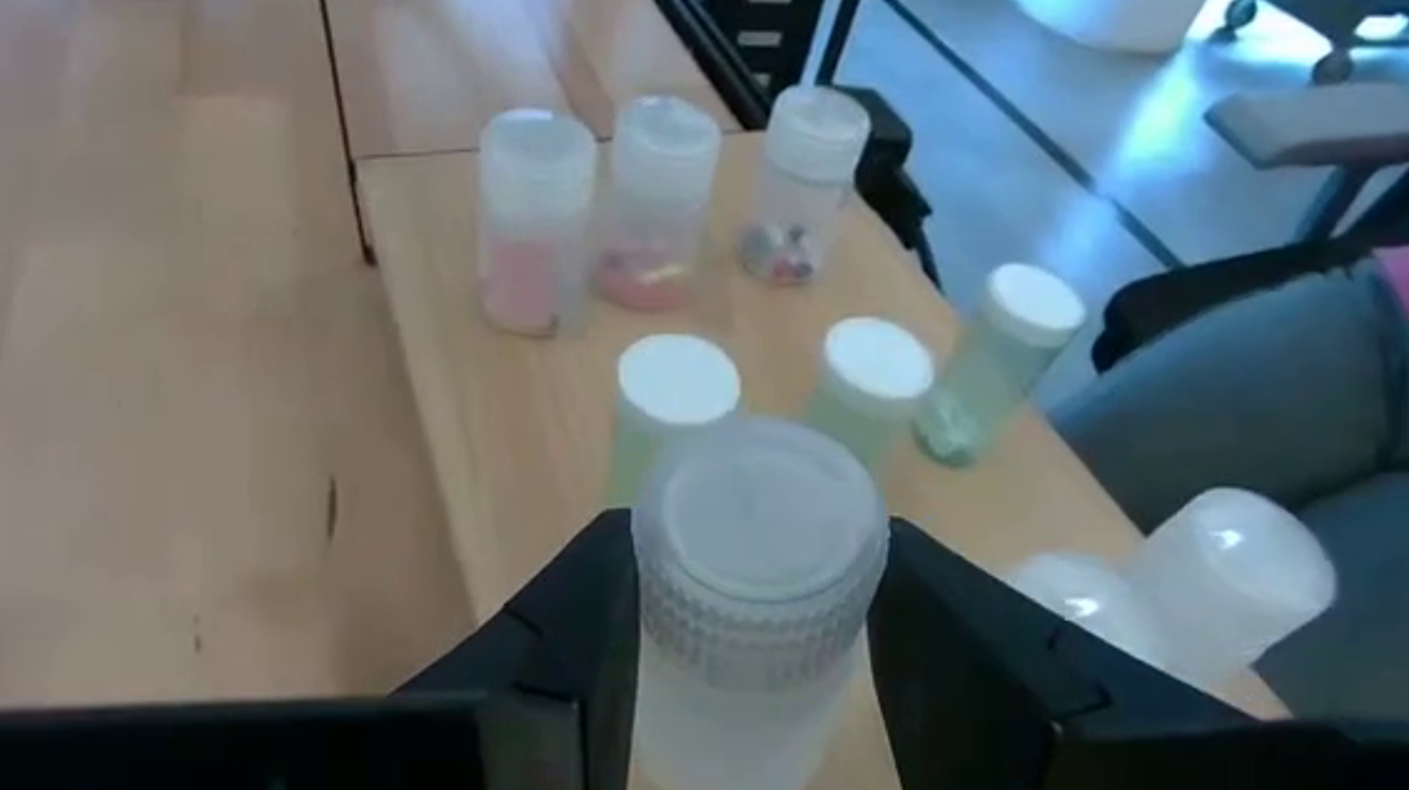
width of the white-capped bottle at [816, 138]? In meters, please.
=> 0.031 m
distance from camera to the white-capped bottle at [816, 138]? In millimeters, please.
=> 260 mm
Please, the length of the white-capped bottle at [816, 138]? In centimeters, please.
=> 6.8 cm
